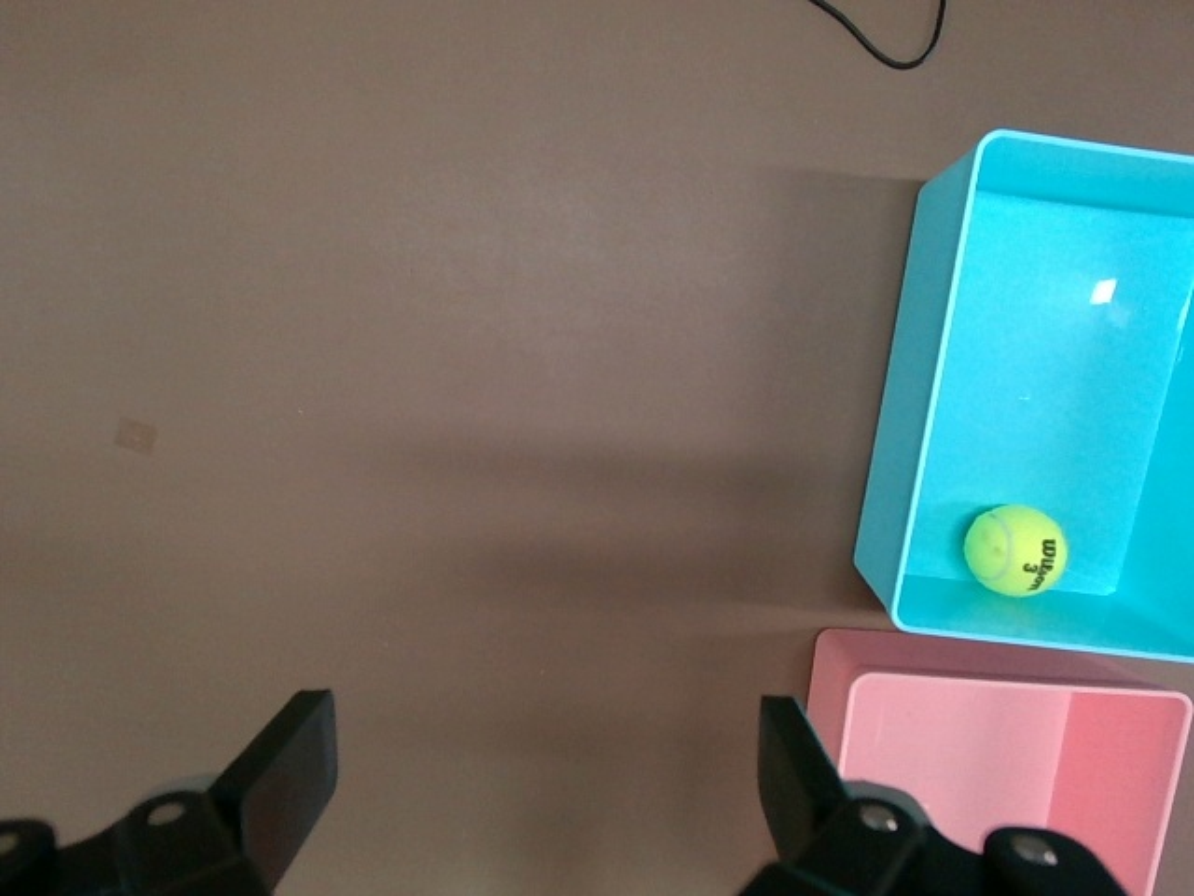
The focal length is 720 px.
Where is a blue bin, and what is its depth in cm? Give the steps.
Pixel: (892, 491)
Edge pixels: (1020, 642), (1075, 141)
Apparent size = sqrt((1075 - 1020)**2 + (642 - 141)**2) = 504 px
Physical size ~ 32.1 cm
Depth = focal length * physical size / apparent size = 720 * 32.1 / 504 = 45.9 cm
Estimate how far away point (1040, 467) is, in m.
0.57
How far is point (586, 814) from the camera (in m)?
0.61
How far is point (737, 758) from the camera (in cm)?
60.1
